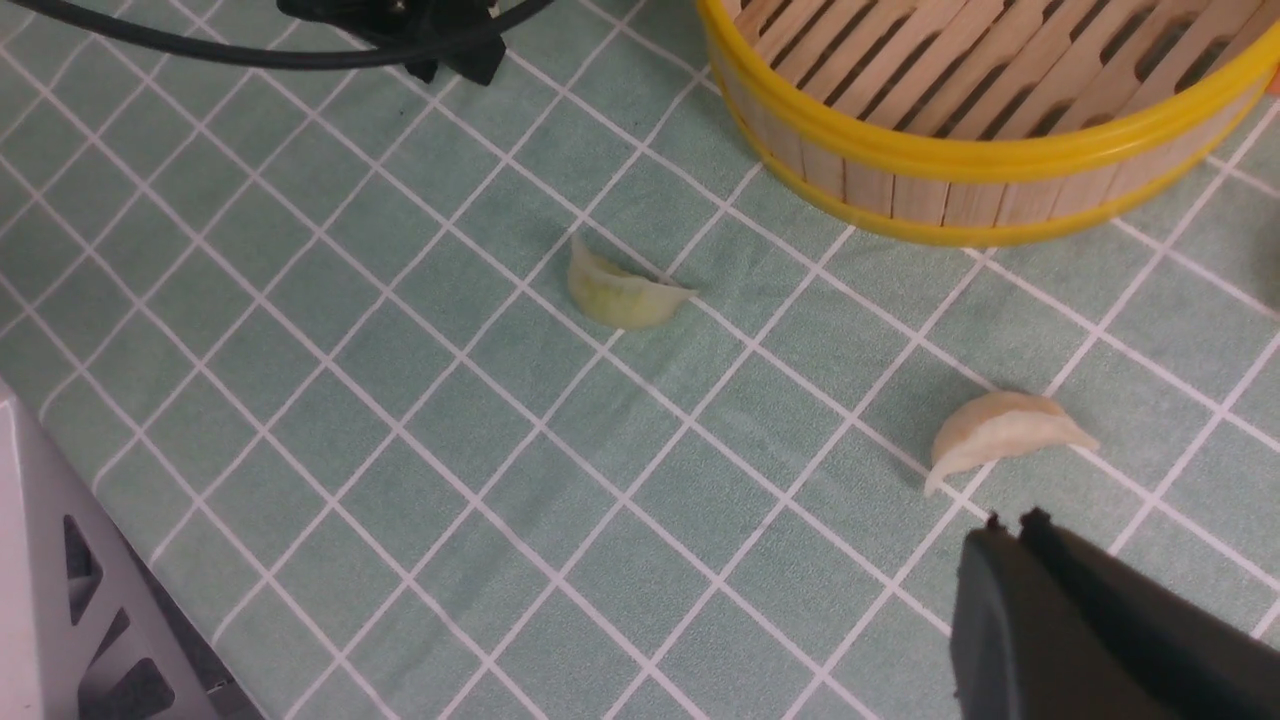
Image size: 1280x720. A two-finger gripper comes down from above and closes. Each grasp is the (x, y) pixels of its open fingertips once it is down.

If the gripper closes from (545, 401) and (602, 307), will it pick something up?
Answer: No

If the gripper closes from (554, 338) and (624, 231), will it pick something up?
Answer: Yes

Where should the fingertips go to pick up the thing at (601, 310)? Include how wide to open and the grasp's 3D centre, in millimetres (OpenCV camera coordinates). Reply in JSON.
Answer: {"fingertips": [[583, 344], [640, 253]], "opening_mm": 45, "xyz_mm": [-19, -32, 371]}

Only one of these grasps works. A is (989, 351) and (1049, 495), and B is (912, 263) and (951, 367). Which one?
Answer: A

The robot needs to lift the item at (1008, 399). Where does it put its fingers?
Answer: [[976, 371], [1018, 485]]

